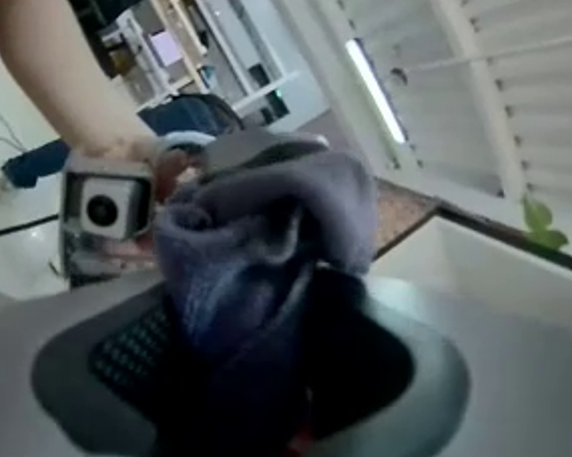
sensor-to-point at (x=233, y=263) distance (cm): 9.0
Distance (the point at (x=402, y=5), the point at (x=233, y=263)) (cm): 304.4
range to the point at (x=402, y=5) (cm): 214.8
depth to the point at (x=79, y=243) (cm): 15.6
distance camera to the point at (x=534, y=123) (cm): 194.5
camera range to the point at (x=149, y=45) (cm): 223.4
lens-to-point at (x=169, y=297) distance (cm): 9.3
